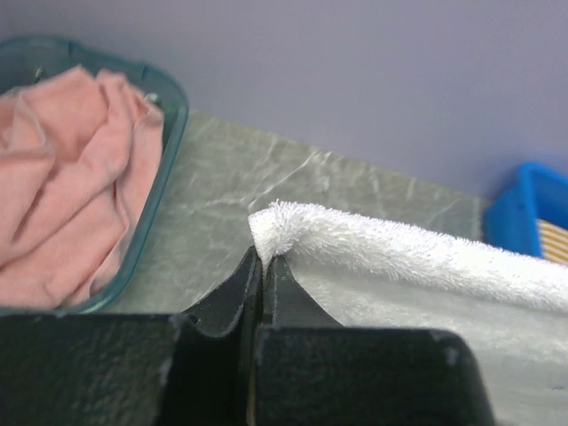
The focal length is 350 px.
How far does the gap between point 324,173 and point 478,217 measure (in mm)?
329

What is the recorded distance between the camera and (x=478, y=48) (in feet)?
1.48

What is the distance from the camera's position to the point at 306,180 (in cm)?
59.8

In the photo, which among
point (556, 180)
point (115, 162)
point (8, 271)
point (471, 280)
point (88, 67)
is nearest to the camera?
point (471, 280)

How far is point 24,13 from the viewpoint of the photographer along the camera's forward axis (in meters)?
0.47

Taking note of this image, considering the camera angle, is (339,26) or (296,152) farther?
(296,152)

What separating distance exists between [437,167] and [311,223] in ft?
1.96

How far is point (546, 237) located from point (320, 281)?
66.1 centimetres

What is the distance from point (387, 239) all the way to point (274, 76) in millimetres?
437

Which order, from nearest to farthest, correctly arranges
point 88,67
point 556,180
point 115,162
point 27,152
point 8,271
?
point 8,271 < point 27,152 < point 115,162 < point 88,67 < point 556,180

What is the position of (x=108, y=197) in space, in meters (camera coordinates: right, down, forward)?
(-0.209, -0.019, 0.418)

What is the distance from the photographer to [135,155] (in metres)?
0.47

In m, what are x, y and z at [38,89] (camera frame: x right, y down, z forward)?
(-0.296, -0.149, 0.421)

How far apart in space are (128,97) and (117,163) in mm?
107

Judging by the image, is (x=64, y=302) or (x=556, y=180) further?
(x=556, y=180)

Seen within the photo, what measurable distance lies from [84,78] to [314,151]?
36.8 cm

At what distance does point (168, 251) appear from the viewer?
0.47 metres

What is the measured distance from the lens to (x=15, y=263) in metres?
0.35

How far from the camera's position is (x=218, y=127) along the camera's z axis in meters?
0.59

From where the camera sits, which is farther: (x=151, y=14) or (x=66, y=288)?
(x=151, y=14)

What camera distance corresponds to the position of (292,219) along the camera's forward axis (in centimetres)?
14.0

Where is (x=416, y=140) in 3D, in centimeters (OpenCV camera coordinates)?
(22.8, -12.5, 60.6)

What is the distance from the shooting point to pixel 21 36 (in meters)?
0.45
